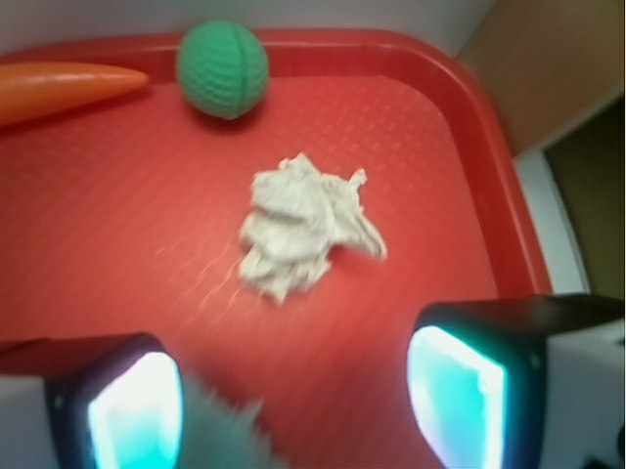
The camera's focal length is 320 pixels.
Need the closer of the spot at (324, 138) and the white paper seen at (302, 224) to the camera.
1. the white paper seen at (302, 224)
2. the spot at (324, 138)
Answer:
1
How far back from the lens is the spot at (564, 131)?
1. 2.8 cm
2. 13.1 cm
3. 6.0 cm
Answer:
2
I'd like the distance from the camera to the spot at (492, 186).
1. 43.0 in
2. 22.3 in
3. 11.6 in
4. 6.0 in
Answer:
4
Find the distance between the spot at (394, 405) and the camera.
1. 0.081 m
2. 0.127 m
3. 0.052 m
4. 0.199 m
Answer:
2
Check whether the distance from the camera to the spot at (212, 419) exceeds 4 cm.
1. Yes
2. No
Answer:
1
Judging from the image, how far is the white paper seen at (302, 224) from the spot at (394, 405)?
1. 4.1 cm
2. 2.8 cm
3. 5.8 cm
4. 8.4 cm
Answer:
4
